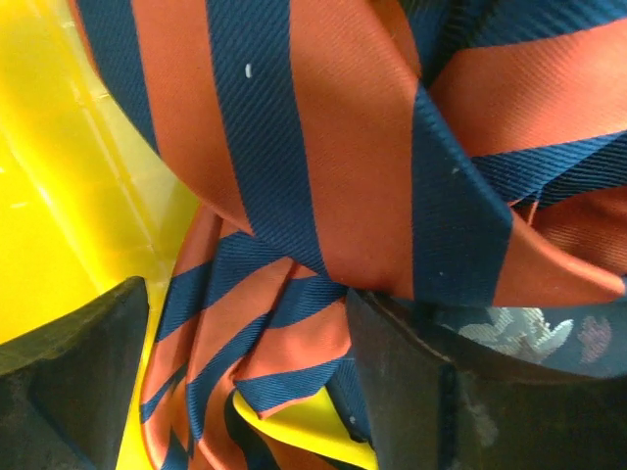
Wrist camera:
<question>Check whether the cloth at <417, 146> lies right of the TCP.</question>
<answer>yes</answer>
